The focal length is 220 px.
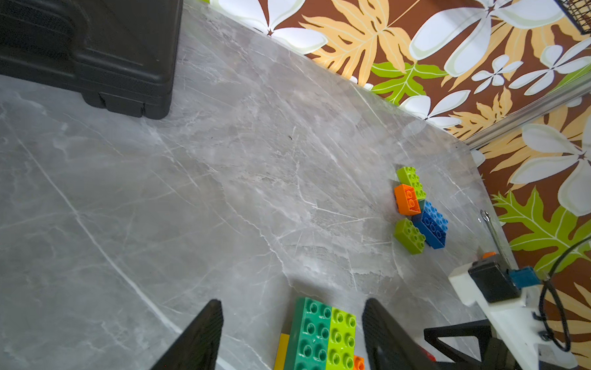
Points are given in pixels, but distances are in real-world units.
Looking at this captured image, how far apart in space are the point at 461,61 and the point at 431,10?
15.9 centimetres

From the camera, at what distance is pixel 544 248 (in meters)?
0.573

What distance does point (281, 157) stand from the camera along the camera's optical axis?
0.316 m

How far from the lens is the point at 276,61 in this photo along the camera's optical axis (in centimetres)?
39.5

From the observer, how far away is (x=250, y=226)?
9.95 inches

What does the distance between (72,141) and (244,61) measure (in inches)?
9.72

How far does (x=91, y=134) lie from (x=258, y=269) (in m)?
0.206

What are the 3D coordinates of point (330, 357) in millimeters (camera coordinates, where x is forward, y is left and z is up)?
(203, -32, -148)

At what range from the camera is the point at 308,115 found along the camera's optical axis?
0.380 meters

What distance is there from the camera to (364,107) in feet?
1.601

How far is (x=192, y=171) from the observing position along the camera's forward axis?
244 millimetres

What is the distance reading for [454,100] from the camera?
61.2cm

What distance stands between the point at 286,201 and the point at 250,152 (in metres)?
0.077

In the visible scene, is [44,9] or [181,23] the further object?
[181,23]

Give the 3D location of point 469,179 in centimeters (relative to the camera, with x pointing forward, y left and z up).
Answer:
(62.1, -48.2, 1.5)

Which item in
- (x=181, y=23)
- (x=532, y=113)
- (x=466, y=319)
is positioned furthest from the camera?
(x=532, y=113)

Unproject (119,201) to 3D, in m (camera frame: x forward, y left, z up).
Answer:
(0.200, 0.162, -0.014)

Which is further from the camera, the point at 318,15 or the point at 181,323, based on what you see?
the point at 318,15

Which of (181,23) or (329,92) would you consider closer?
(181,23)

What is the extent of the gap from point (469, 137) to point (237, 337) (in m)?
0.882

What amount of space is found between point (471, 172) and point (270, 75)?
63.4cm

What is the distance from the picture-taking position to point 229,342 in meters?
0.201

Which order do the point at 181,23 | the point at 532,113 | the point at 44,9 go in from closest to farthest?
the point at 44,9 < the point at 181,23 < the point at 532,113
